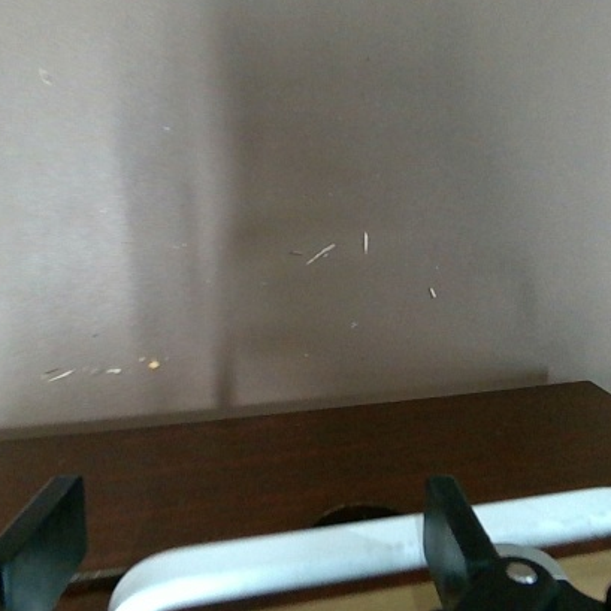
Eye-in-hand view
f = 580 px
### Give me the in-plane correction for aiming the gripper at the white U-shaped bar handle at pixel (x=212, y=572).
Shift 0.012 m left and 0.022 m down.

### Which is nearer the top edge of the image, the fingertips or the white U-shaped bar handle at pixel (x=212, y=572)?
The fingertips are nearer the top of the image than the white U-shaped bar handle at pixel (x=212, y=572).

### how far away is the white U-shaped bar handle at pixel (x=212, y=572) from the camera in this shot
Close to 0.162 m.

